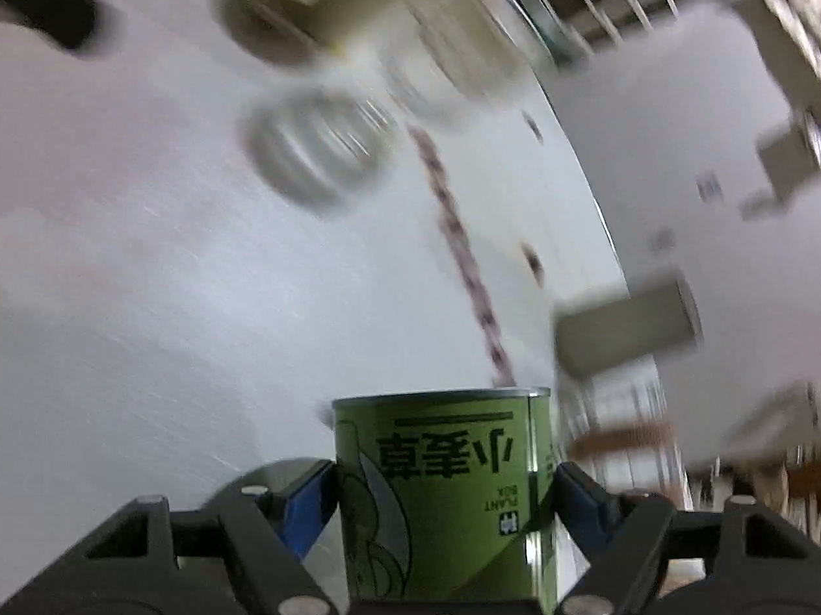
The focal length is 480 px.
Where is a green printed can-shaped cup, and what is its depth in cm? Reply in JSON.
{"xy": [446, 498], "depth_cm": 10.4}
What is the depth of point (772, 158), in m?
0.90
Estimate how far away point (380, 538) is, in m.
0.11
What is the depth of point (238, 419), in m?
0.18
